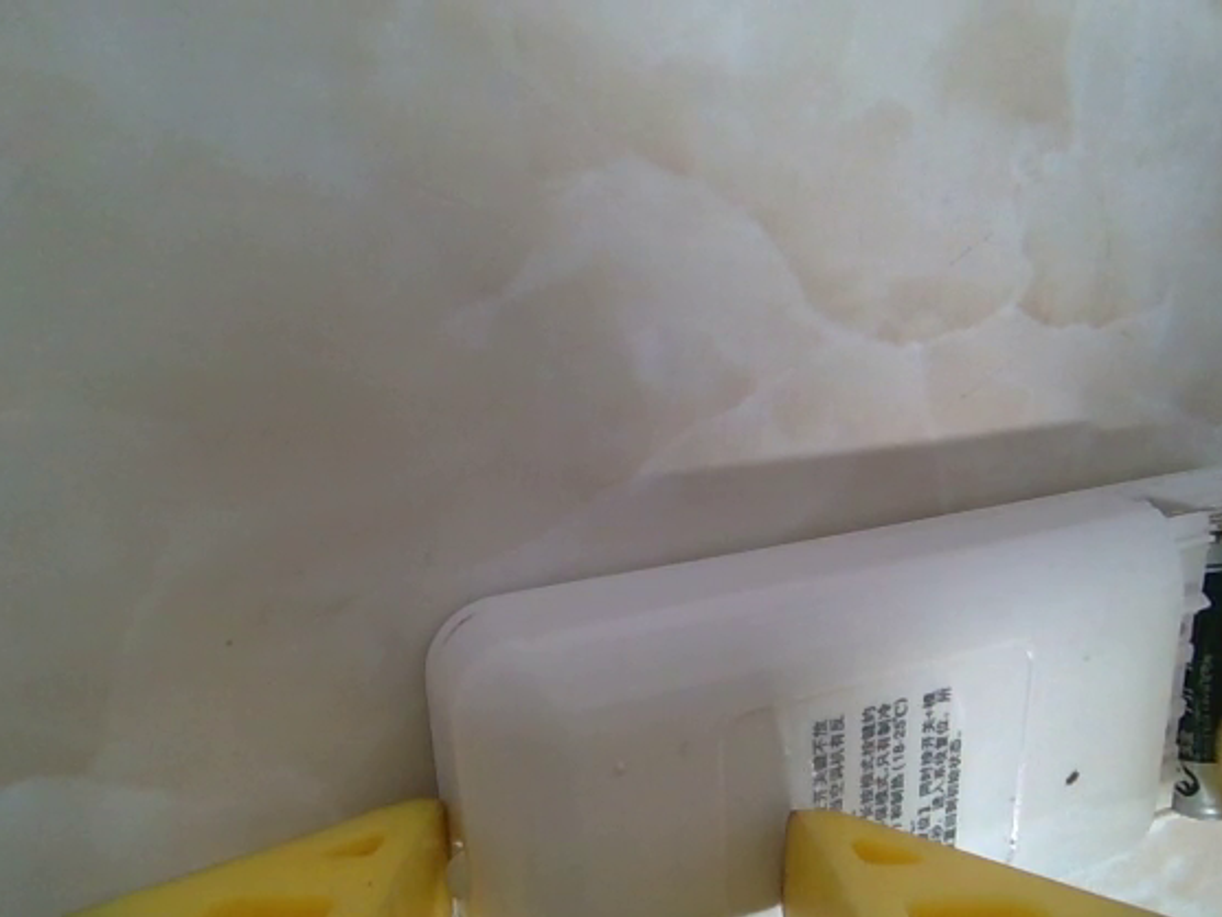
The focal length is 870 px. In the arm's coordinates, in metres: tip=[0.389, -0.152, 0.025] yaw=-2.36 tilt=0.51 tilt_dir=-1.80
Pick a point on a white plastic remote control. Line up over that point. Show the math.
White plastic remote control: pixel (804, 659)
Spot straight below the gripper: (620, 848)
Error right in the picture: about 0.016 m
Error up in the picture: about 0.022 m
Picture right, in the arm's axes = (cos(yaw), sin(yaw)) = (cos(-2.36), sin(-2.36)) = (-0.710, -0.704)
Picture up, in the arm's axes = (-sin(yaw), cos(yaw)) = (0.704, -0.710)
Move = error right * picture right + error up * picture up = 0.016 * (-0.710, -0.704) + 0.022 * (0.704, -0.710) = (0.004, -0.027) m
Target = tip + move = (0.389, -0.152) + (0.004, -0.027) = (0.393, -0.179) m
Length of the move = sqrt(0.004^2 + (-0.027)^2) = 0.027 m
Lined up before the move (within 0.02 m)? 0.027 >= 0.02, so no
